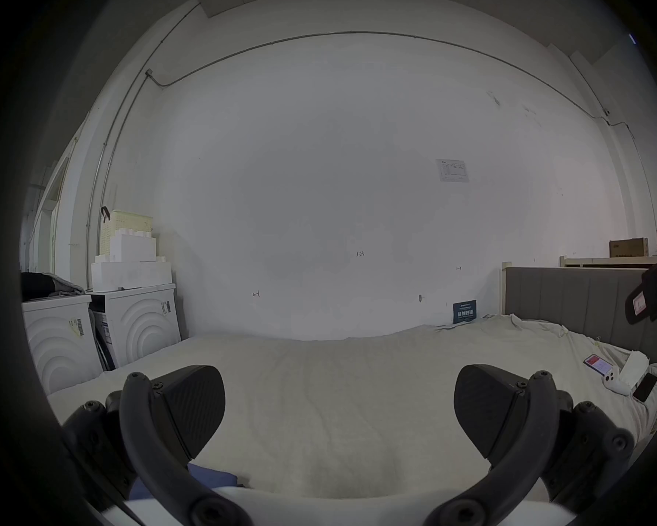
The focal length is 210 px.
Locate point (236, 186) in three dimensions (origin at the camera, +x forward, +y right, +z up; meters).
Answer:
(1.241, -0.614, 0.507)

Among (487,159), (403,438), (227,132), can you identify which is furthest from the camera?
(227,132)

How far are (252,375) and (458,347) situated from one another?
33.36 inches

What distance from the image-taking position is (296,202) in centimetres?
120.0

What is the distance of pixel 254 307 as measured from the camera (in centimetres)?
121.6

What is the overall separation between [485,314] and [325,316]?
104.4cm

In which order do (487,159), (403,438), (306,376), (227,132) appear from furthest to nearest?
(227,132)
(487,159)
(306,376)
(403,438)

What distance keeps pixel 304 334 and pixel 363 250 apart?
60.1cm

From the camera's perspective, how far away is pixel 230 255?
1.238 m

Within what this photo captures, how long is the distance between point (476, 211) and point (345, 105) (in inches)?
44.68

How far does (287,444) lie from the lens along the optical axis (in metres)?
0.349

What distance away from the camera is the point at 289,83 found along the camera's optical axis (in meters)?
1.215

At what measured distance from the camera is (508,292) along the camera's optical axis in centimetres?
93.9

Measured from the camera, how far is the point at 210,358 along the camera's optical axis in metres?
0.798

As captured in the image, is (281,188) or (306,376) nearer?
(306,376)

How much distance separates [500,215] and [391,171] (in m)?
0.815

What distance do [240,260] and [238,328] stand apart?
1.414ft

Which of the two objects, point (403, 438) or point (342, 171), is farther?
point (342, 171)

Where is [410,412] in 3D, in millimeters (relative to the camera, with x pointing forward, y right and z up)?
(423, 209, -389)

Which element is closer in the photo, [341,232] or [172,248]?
[341,232]

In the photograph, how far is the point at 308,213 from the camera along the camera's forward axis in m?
1.192

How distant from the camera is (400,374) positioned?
627 mm

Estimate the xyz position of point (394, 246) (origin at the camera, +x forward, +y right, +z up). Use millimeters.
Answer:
(1143, 377, 93)
